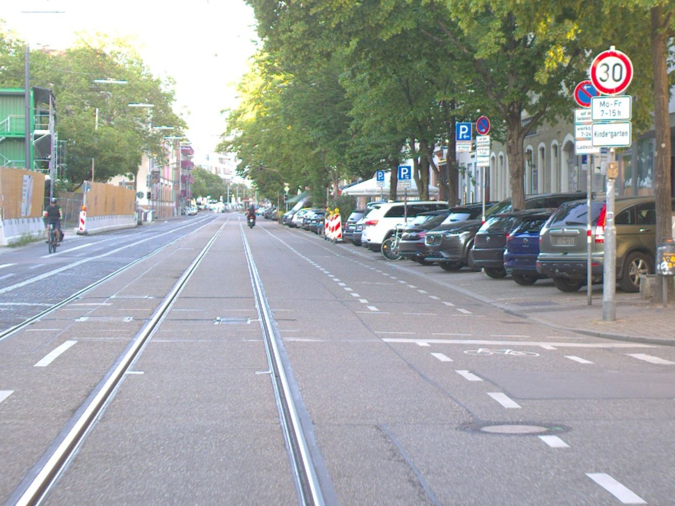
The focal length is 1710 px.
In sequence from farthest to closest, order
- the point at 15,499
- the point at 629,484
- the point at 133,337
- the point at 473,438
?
the point at 133,337, the point at 473,438, the point at 629,484, the point at 15,499

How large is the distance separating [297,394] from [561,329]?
8.46m

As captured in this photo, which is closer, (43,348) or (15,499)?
(15,499)

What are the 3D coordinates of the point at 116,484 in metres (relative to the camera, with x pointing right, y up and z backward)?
(-1.19, -1.24, -9.26)

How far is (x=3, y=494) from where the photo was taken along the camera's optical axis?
8919 millimetres

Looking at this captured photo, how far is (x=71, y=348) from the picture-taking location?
17.9 m

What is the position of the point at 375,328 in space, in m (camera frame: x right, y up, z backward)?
(0.48, -0.93, -21.29)

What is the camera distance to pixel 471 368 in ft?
52.2

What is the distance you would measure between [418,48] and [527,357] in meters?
23.7

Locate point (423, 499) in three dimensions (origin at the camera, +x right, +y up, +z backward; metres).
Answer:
(0.45, -1.28, -8.93)

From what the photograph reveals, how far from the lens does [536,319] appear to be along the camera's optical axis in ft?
79.6

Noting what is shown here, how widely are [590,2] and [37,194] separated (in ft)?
156

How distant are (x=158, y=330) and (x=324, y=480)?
11.1 meters

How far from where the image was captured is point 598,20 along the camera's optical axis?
27849 millimetres

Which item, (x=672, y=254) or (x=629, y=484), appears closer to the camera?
(x=629, y=484)

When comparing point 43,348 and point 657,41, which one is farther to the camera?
point 657,41

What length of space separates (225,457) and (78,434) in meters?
1.61

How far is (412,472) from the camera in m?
9.69

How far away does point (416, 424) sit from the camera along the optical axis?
39.4 feet

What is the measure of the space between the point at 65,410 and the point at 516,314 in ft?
44.9

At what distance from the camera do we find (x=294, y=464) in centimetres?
1003

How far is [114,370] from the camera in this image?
51.1 feet

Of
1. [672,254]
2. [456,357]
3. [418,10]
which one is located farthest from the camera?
[418,10]
